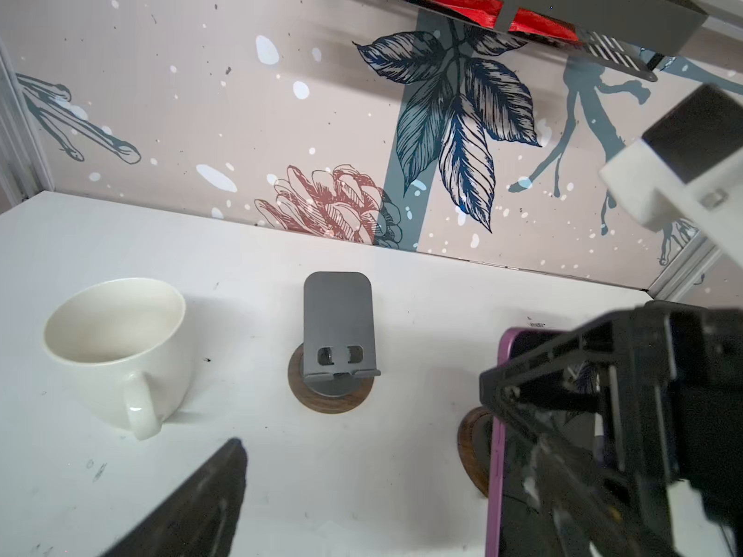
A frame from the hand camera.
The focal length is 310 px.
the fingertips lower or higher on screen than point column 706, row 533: higher
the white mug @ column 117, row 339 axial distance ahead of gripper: 149 millimetres
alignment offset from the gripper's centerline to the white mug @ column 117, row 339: left 220 millimetres, down 75 millimetres
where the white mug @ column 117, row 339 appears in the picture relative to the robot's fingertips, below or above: above
